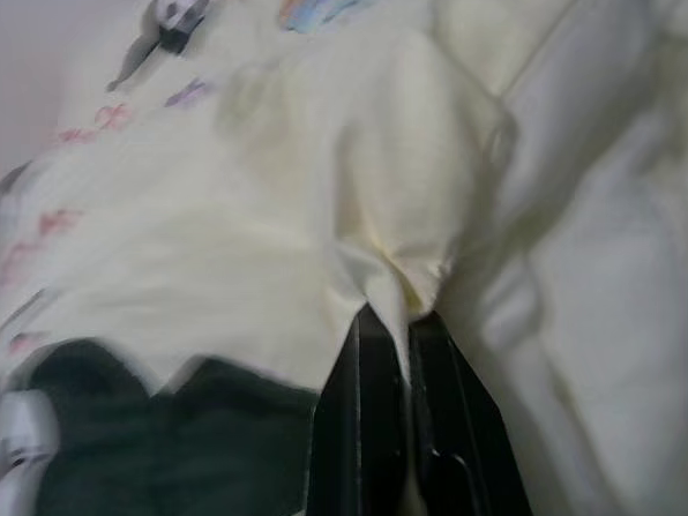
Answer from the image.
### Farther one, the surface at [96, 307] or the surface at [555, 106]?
Seen from the camera, of the surface at [96, 307] and the surface at [555, 106] the further one is the surface at [96, 307].

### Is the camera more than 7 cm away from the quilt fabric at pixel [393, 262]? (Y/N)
Y.

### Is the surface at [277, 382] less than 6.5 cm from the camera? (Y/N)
N.

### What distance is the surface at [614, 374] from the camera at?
Looking through the camera, the surface at [614, 374] is about 9.5 cm away.

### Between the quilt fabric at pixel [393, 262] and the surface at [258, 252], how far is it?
A string stretched from the surface at [258, 252] to the quilt fabric at pixel [393, 262] would measure 7.2 cm.

